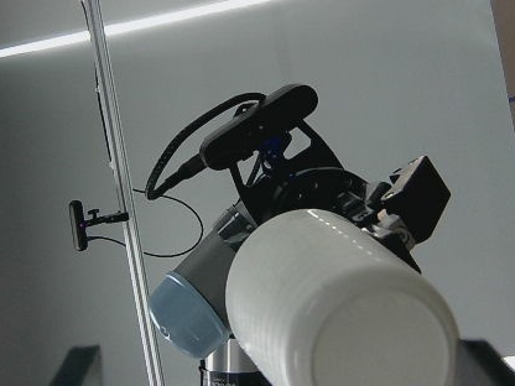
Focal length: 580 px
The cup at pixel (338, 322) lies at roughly 22.5 centimetres from the camera.
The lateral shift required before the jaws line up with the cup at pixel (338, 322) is 2.9 centimetres right.
